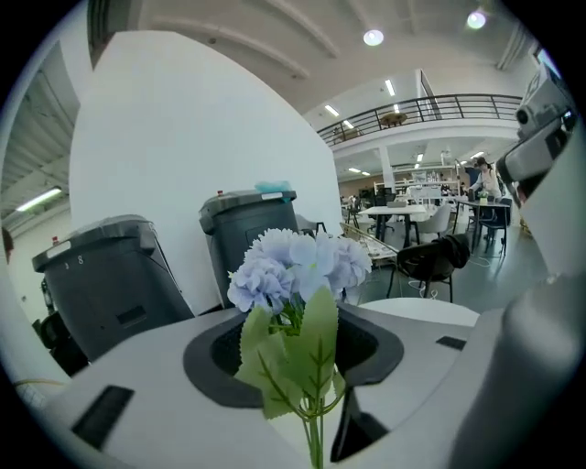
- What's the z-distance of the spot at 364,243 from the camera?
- 1.21 m from the camera.
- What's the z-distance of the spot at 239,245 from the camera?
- 0.65 m from the camera.
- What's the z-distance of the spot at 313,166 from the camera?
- 2.34 m from the camera.
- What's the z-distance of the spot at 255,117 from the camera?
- 1.43 m from the camera.
